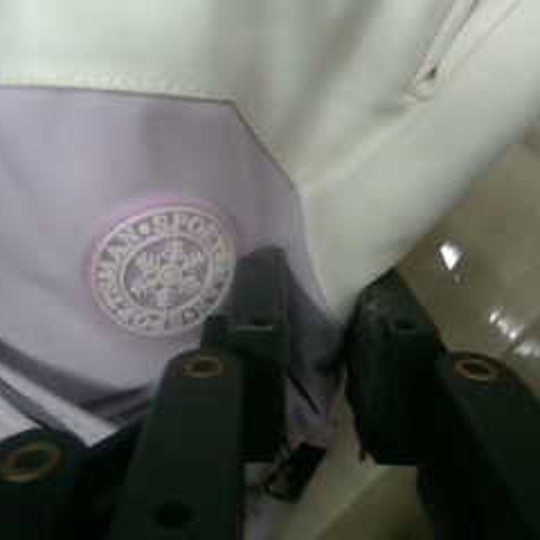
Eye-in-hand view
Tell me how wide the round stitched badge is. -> ~24 millimeters.
